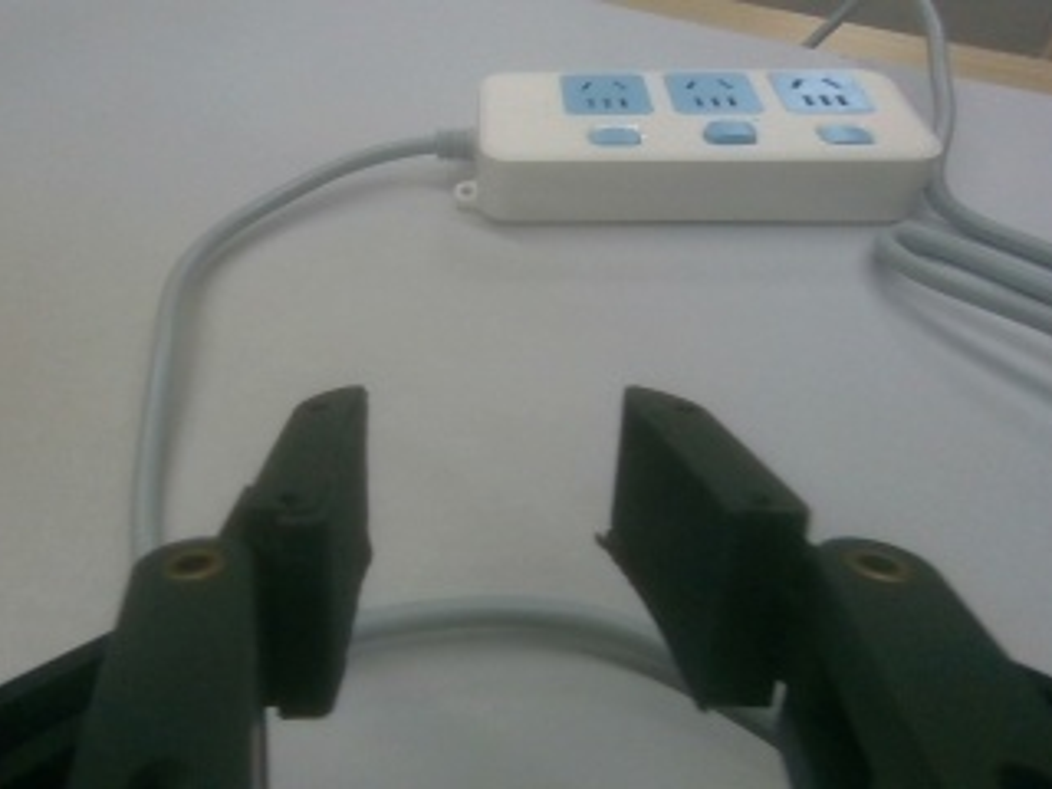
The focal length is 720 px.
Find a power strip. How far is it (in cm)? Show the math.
Location: (613, 146)
Endpoints: (478, 146), (938, 146)
Apparent size = 938 - 478 = 460 px
Physical size: about 16.4 cm
Distance = focal length * physical size / apparent size = 720 * 16.4 / 460 = 25.7 cm
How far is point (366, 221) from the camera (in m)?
0.28
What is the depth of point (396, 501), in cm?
19.7
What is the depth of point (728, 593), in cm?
7.3
